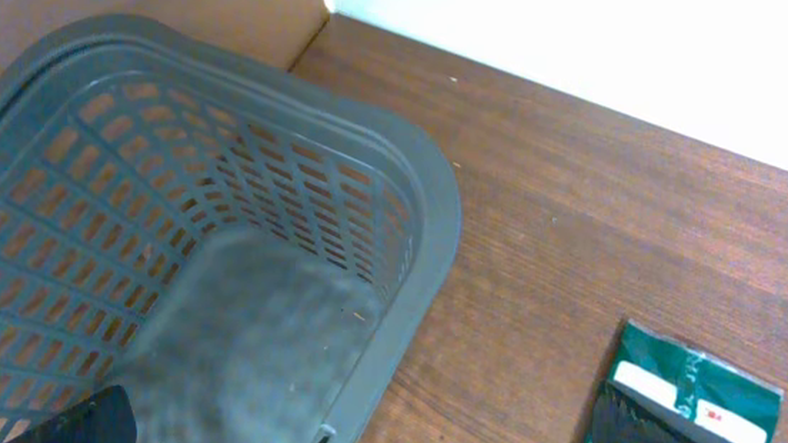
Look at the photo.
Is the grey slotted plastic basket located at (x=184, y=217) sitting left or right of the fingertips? left
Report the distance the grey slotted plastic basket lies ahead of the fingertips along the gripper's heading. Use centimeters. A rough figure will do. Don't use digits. thirty-seven centimetres
